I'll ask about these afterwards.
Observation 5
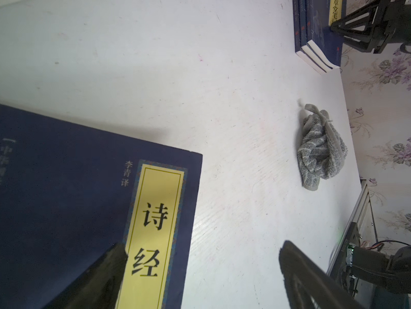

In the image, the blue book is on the left.
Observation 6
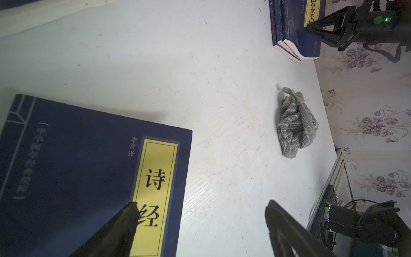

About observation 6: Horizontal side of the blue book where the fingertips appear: right
